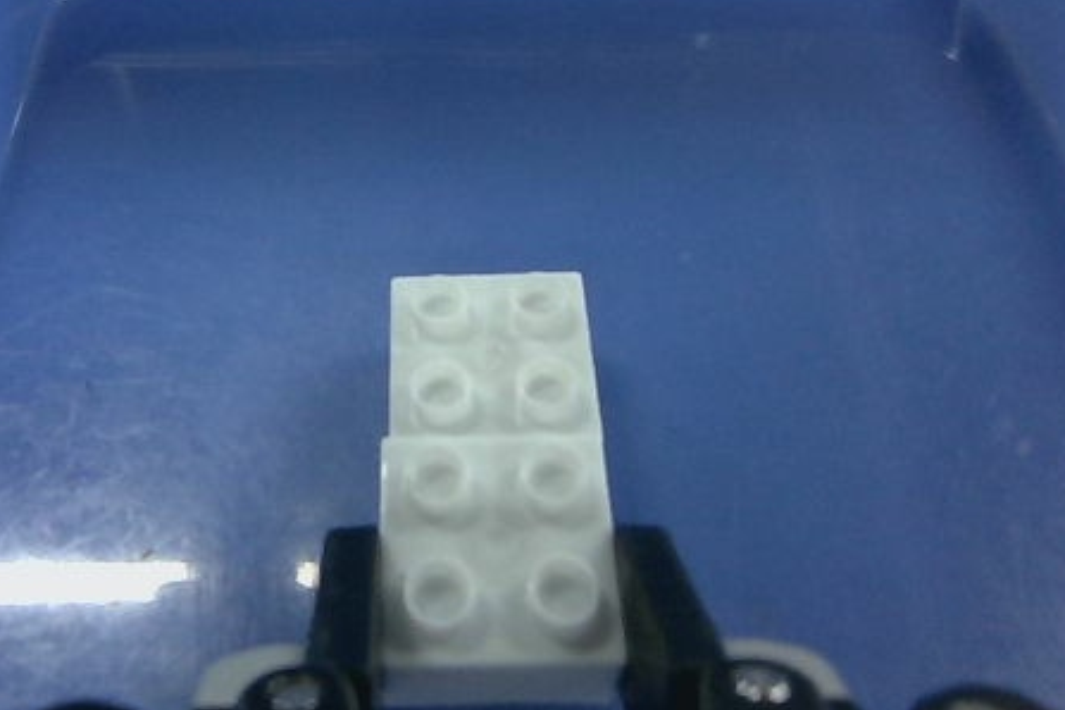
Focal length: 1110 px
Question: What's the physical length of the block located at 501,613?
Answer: My estimate is 66 mm.

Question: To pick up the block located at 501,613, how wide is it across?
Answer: I'd say 31 mm.

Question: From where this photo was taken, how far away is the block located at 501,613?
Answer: Estimated at 143 mm.

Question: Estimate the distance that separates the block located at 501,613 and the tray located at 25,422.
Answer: 95 mm

